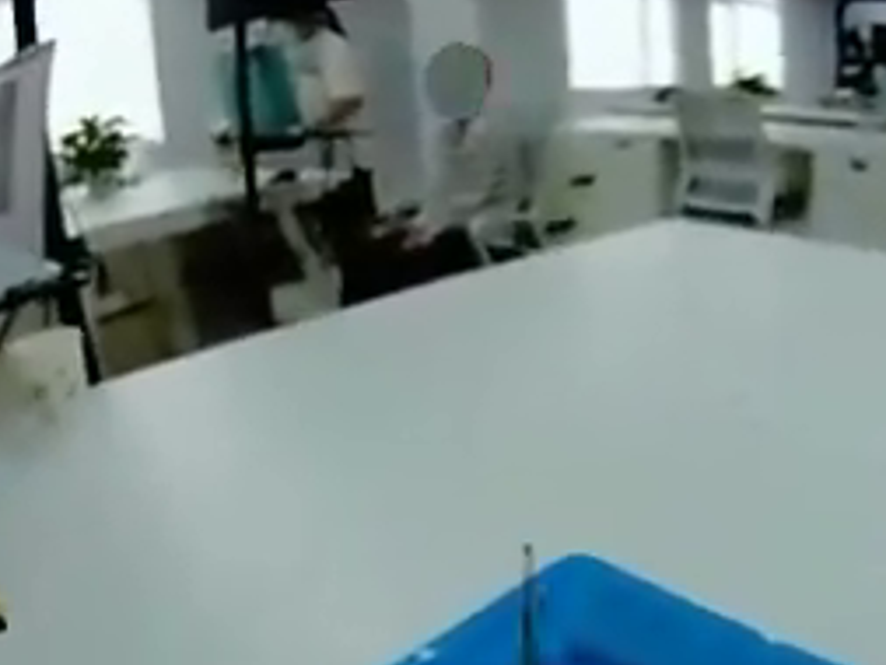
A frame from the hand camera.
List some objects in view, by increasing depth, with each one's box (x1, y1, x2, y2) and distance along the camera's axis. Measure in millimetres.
- white office chair: [270, 196, 340, 326]; 2419 mm
- green leafy plant: [56, 116, 133, 186]; 2713 mm
- white office chair: [676, 91, 777, 228]; 2933 mm
- white cabinet: [536, 133, 669, 242]; 3507 mm

